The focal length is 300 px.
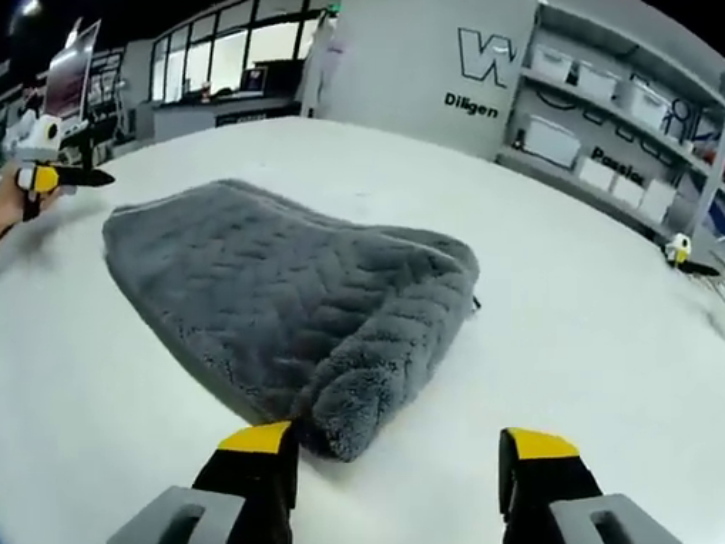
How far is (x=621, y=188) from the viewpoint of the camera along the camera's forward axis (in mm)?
1376

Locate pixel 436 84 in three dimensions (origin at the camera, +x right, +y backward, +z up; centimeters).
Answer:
(58.3, -215.4, 160.9)

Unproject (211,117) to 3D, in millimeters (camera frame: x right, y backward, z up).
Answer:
(-1181, -1892, 1196)

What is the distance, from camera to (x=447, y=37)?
188.8cm

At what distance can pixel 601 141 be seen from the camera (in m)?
1.655

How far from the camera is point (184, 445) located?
0.385 feet

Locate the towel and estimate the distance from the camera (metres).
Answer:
(289, 294), 0.171 metres

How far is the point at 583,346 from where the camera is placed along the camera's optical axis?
0.684 feet

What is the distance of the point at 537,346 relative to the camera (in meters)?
0.204

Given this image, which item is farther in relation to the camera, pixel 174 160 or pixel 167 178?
pixel 174 160

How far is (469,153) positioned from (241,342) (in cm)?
259.7

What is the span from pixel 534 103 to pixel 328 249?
2.496 m

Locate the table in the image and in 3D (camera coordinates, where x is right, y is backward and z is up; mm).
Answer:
(603, 336), at (234, -221, -60)

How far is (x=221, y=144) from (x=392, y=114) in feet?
7.173

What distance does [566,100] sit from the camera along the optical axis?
1.672 m

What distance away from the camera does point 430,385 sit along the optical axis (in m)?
0.170

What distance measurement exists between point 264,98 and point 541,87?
87.64 inches

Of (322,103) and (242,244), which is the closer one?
(242,244)

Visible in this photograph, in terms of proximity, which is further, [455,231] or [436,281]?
[455,231]
